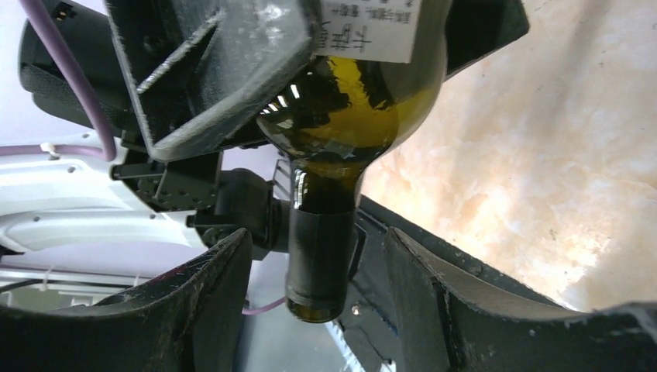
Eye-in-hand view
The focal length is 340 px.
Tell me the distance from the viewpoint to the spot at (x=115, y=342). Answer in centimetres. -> 5.0 centimetres.
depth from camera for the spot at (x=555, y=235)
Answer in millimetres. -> Looks like 170 millimetres.
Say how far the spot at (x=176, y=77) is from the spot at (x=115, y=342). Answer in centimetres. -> It's about 8.2 centimetres.
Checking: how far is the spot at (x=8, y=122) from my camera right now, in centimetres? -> 53.1 centimetres from the camera.
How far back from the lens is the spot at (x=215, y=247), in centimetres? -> 11.6 centimetres from the camera.
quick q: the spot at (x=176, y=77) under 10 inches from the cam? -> yes
